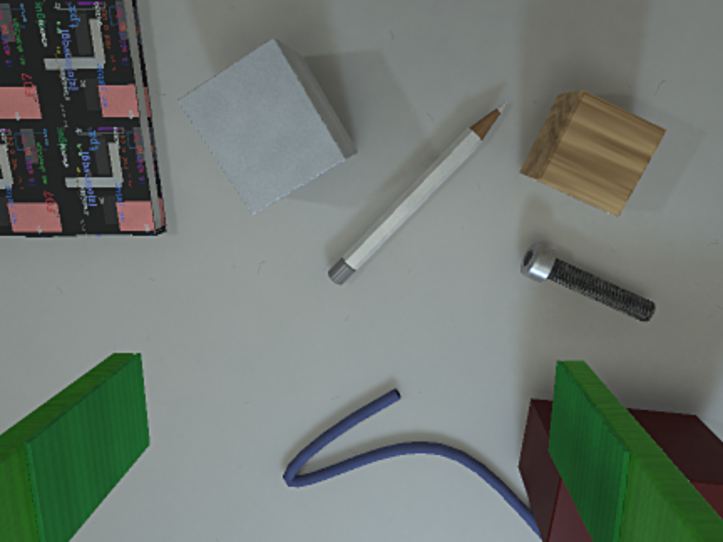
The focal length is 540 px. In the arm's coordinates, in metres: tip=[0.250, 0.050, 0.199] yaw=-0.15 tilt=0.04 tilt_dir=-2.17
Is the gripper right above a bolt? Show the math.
Bolt: pixel (583, 281)
Going straight down, the gripper lands at: (383, 244)
Error right in the picture ≈ 0.102 m
Error up in the picture ≈ -0.014 m
Picture right, in the arm's axes = (cos(yaw), sin(yaw)) = (cos(-0.15), sin(-0.15)) = (0.989, -0.149)
Picture up, in the arm's axes = (-sin(yaw), cos(yaw)) = (0.149, 0.989)
Move = error right × picture right + error up × picture up = 0.102 × (0.989, -0.149) + (-0.014) × (0.149, 0.989) = (0.099, -0.029) m
New position = tip + move = (0.250, 0.050) + (0.099, -0.029) = (0.349, 0.021) m
Length of the move = √(0.099² + (-0.029)²) = 0.103 m
Lined up (within 0.02 m)? 0.103 ≥ 0.02, so no
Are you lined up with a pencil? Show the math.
Pencil: pixel (414, 198)
Going straight down, the gripper lands at: (383, 244)
Error right in the picture ≈ 0.015 m
Error up in the picture ≈ 0.026 m
Picture right, in the arm's axes = (cos(yaw), sin(yaw)) = (cos(-0.15), sin(-0.15)) = (0.989, -0.149)
Picture up, in the arm's axes = (-sin(yaw), cos(yaw)) = (0.149, 0.989)
Move = error right × picture right + error up × picture up = 0.015 × (0.989, -0.149) + 0.026 × (0.149, 0.989) = (0.019, 0.023) m
New position = tip + move = (0.250, 0.050) + (0.019, 0.023) = (0.269, 0.073) m
Length of the move = √(0.019² + 0.023²) = 0.030 m
Lined up (within 0.02 m)? 0.030 ≥ 0.02, so no
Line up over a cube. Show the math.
Cube: pixel (593, 151)
Going straight down, the gripper lands at: (383, 244)
Error right in the picture ≈ 0.091 m
Error up in the picture ≈ 0.051 m
Picture right, in the arm's axes = (cos(yaw), sin(yaw)) = (cos(-0.15), sin(-0.15)) = (0.989, -0.149)
Picture up, in the arm's axes = (-sin(yaw), cos(yaw)) = (0.149, 0.989)
Move = error right × picture right + error up × picture up = 0.091 × (0.989, -0.149) + 0.051 × (0.149, 0.989) = (0.098, 0.037) m
New position = tip + move = (0.250, 0.050) + (0.098, 0.037) = (0.348, 0.087) m
Length of the move = √(0.098² + 0.037²) = 0.105 m
Lined up already (within 0.02 m)? 0.105 ≥ 0.02, so no
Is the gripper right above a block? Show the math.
Block: pixel (268, 124)
Going straight down, the gripper lands at: (383, 244)
Error right in the picture ≈ -0.042 m
Error up in the picture ≈ 0.060 m
Picture right, in the arm's axes = (cos(yaw), sin(yaw)) = (cos(-0.15), sin(-0.15)) = (0.989, -0.149)
Picture up, in the arm's axes = (-sin(yaw), cos(yaw)) = (0.149, 0.989)
Move = error right × picture right + error up × picture up = -0.042 × (0.989, -0.149) + 0.060 × (0.149, 0.989) = (-0.033, 0.066) m
New position = tip + move = (0.250, 0.050) + (-0.033, 0.066) = (0.217, 0.116) m
Length of the move = √((-0.033)² + 0.066²) = 0.074 m
Lined up (within 0.02 m)? 0.074 ≥ 0.02, so no
